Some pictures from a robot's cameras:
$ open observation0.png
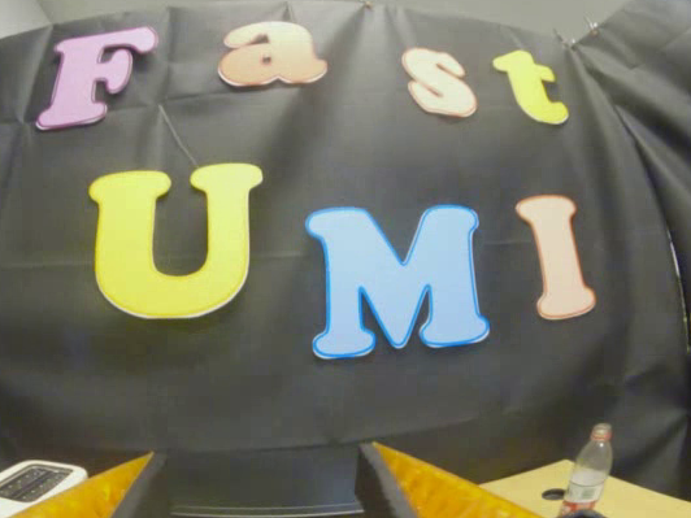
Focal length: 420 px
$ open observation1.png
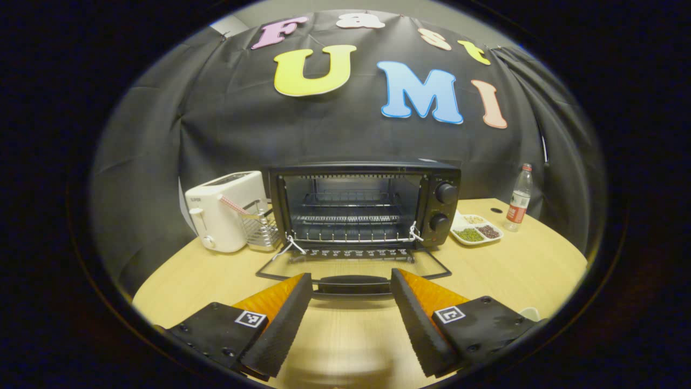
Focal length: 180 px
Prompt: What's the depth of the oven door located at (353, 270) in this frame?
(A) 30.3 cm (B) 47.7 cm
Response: A

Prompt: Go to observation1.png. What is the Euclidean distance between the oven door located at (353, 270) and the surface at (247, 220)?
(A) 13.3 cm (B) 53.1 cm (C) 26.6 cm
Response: C

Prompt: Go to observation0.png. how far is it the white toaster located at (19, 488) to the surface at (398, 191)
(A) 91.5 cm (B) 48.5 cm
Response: A

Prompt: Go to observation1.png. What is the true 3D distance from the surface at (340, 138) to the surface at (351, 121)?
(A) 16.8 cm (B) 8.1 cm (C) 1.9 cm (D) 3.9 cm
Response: B

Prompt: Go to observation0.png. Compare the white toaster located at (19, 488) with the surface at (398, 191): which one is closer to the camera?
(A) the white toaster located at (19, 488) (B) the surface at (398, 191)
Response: A

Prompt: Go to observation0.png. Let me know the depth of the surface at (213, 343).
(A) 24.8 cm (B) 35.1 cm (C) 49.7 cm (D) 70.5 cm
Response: D

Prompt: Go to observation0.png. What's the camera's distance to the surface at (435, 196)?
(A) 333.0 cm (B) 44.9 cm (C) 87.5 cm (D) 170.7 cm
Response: C

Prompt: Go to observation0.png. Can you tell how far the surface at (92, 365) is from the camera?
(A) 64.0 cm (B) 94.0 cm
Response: A

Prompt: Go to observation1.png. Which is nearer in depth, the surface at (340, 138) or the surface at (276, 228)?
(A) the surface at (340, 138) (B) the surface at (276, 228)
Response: B

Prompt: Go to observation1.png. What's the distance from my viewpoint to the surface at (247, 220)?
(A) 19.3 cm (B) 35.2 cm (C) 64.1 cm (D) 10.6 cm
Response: B

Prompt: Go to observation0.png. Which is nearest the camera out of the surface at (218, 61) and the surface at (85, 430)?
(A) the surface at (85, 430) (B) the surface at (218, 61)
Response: A

